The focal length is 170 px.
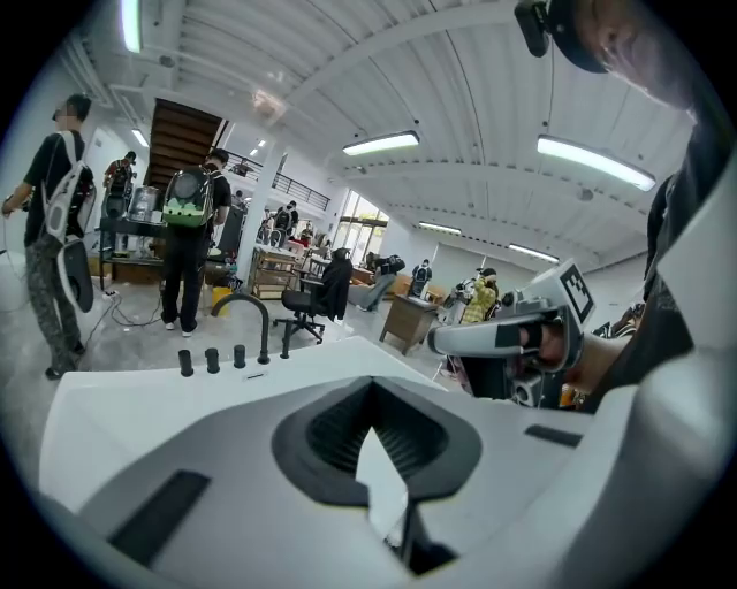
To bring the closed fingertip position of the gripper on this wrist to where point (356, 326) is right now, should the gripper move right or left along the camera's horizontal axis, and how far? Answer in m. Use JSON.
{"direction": "left", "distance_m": 0.213}

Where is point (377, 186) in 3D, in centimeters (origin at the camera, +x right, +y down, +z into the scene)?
(14.7, -225.2, 335.2)

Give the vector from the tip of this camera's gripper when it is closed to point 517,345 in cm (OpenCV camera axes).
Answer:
(10.6, -1.3, -0.2)

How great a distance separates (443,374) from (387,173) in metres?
3.08

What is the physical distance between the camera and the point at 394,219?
155.71 inches

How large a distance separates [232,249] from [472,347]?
11.012ft

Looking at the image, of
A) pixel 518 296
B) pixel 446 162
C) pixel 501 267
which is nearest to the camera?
pixel 518 296

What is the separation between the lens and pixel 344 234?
4.42 m

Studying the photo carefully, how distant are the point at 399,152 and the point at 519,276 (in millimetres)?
3517

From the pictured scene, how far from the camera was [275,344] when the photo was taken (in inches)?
59.76

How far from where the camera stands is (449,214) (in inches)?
132.29

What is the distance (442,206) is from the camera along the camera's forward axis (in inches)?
126.17

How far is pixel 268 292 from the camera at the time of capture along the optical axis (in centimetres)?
232.3

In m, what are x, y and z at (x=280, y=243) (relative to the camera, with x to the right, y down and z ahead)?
(-1.570, -0.877, 2.799)

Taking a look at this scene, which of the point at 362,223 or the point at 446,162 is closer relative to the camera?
the point at 446,162

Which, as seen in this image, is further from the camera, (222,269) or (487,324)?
(222,269)

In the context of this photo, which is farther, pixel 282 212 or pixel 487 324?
pixel 282 212

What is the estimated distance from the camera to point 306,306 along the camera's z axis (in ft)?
5.24

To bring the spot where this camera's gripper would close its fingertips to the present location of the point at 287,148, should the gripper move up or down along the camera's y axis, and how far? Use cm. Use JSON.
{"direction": "up", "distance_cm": 236.2}

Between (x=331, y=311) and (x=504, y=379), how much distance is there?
5.514ft

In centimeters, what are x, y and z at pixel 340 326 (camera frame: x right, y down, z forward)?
(-41.9, 46.4, 240.1)

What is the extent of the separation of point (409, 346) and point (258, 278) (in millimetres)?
2311

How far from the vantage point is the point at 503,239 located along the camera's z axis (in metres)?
3.24

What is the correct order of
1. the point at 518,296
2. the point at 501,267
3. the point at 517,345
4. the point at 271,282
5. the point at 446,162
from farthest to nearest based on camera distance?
1. the point at 501,267
2. the point at 271,282
3. the point at 446,162
4. the point at 518,296
5. the point at 517,345

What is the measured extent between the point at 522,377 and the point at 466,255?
424.5cm

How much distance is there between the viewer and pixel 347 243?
4.39m

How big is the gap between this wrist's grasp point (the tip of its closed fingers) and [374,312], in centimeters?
330.9
